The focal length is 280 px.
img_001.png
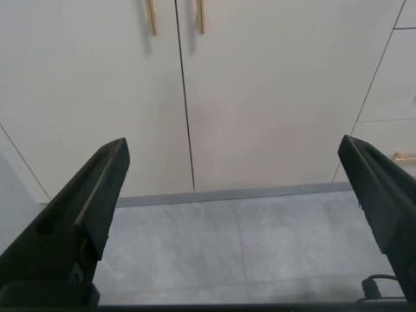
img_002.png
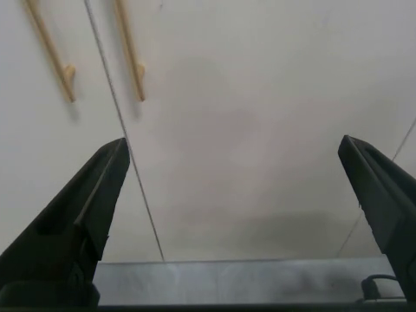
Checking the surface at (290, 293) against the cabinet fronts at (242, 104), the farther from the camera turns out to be the surface at (290, 293).
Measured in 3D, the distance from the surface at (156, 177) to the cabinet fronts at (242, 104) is 186 mm.
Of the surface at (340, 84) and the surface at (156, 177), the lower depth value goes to the surface at (340, 84).
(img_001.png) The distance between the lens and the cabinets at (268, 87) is 611 mm.
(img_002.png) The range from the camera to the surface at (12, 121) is 368 mm.
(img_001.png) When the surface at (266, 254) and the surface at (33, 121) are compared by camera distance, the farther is the surface at (266, 254).
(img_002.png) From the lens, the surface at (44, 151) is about 407 mm away.
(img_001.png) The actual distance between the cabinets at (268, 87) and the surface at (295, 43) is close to 103 mm.
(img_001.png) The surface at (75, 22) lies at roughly 495 mm from the camera.
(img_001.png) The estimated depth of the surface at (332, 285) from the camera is 752 mm.
